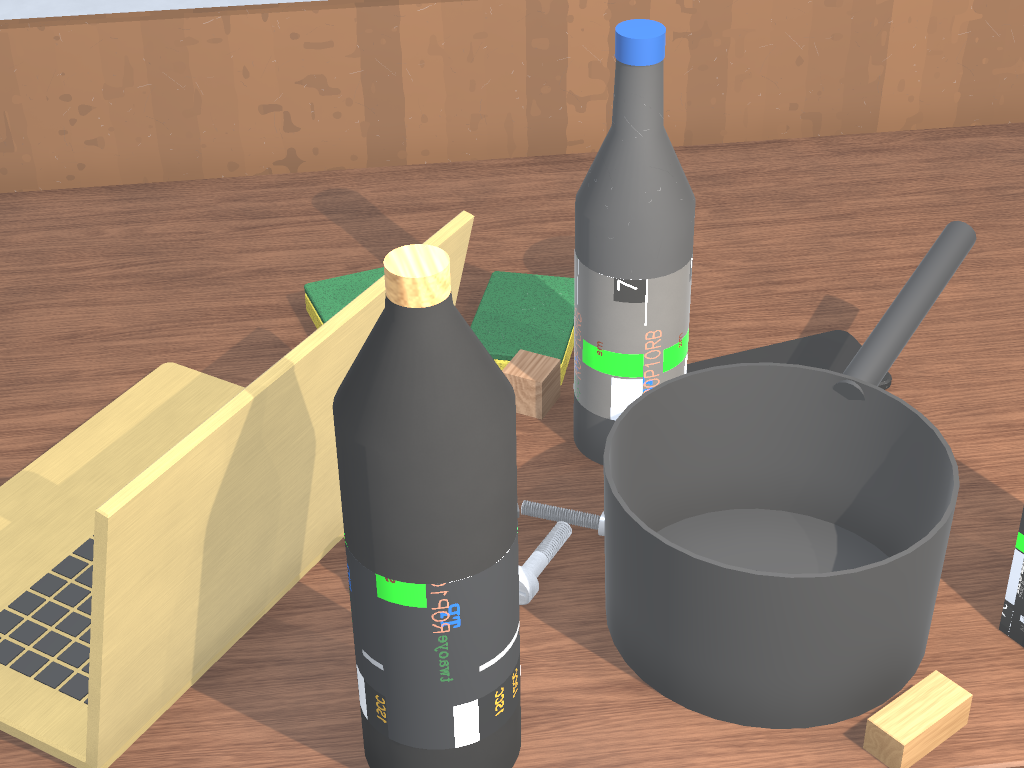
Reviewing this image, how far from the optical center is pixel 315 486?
100.5 cm

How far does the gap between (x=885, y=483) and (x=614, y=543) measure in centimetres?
19.3

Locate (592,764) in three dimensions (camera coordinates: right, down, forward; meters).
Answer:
(0.044, 0.209, 0.931)

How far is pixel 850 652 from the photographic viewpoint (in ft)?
3.025

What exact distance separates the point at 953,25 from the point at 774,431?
1.968 ft

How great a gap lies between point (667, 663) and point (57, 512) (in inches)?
16.35

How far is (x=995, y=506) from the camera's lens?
43.67 inches

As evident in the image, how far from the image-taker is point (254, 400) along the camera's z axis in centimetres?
87.1

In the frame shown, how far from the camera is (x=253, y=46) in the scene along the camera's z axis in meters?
1.435

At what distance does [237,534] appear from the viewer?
936mm

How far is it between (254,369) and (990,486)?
0.530 m

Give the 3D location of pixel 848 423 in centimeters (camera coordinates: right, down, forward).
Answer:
(20.8, 2.4, 104.7)

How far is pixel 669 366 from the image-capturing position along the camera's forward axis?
1109mm

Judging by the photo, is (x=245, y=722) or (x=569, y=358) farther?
(x=569, y=358)

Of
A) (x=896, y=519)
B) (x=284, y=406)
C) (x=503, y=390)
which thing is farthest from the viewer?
(x=896, y=519)

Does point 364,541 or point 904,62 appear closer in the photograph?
point 364,541

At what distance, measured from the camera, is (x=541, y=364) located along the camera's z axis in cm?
119.6

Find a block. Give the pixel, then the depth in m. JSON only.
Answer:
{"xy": [917, 721], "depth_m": 0.921}
